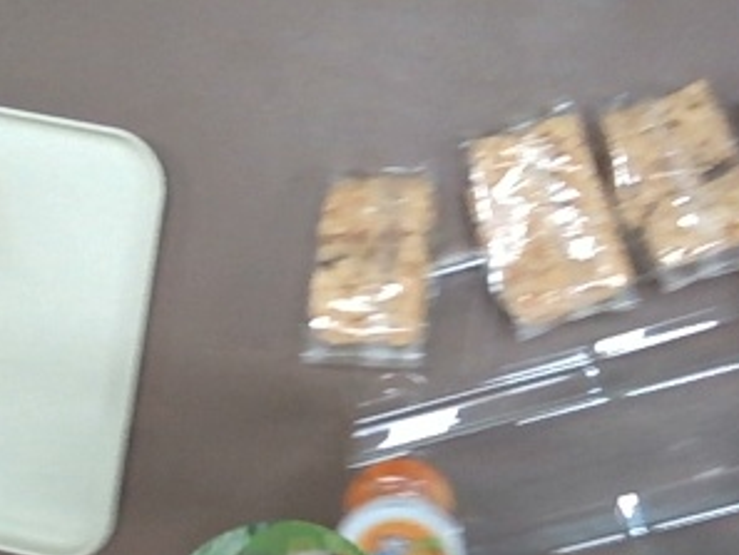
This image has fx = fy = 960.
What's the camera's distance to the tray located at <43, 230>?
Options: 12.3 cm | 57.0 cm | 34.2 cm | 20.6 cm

57.0 cm

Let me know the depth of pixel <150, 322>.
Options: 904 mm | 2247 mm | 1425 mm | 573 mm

573 mm

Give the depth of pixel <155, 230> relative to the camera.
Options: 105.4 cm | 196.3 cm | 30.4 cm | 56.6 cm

56.6 cm

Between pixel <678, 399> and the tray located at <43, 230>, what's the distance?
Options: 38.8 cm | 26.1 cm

38.8 cm

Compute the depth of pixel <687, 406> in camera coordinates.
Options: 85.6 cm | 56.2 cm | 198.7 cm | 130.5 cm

56.2 cm

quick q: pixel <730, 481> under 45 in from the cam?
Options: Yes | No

Yes

